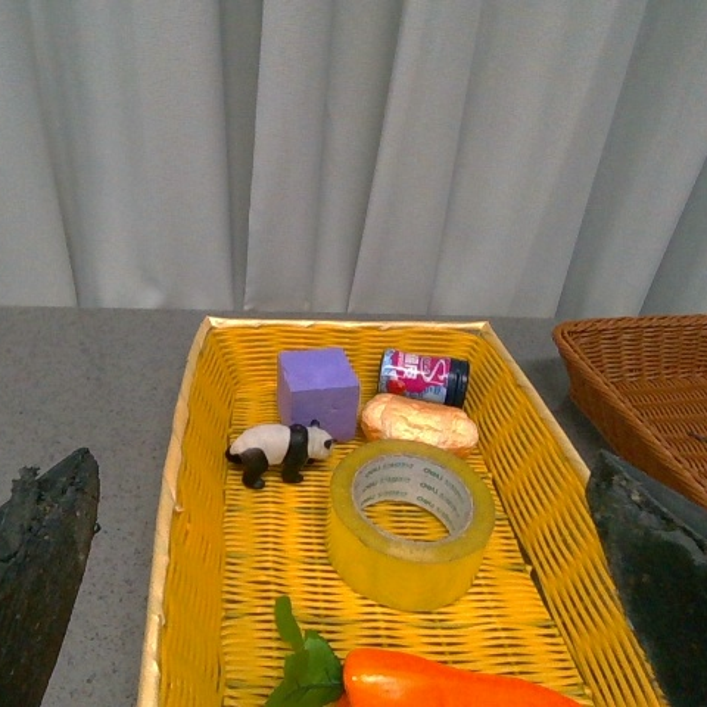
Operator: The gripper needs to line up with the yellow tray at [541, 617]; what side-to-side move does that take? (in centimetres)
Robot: About 16 cm to the right, I think.
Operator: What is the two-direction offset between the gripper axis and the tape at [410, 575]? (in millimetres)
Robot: The gripper should go 68 mm to the right and 225 mm down.
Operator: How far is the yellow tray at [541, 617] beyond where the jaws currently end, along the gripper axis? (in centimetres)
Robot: Approximately 17 cm.
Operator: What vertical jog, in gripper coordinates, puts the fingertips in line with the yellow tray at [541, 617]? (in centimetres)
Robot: Move 27 cm down.
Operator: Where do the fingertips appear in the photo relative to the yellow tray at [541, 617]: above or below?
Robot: In the photo, the fingertips are above the yellow tray at [541, 617].
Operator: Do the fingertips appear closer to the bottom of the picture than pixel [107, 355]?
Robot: Yes.
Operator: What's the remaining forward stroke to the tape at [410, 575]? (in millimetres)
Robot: Close to 167 mm.
